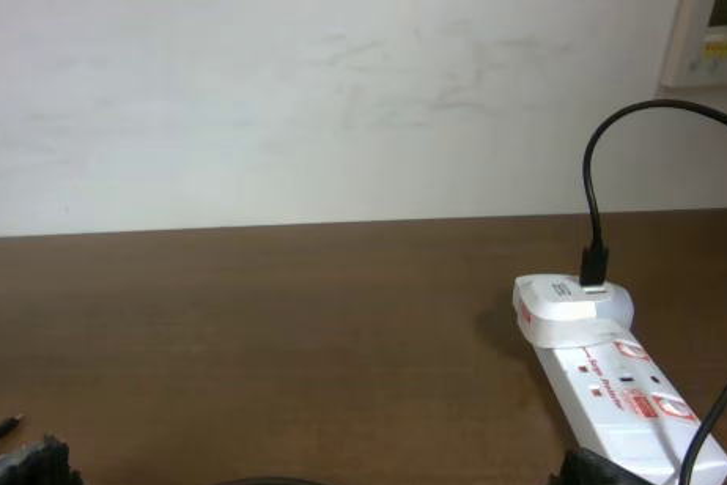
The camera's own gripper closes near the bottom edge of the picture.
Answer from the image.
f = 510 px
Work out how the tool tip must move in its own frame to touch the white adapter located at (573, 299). right by 17.2 cm, down by 8.3 cm, forward by 23.8 cm
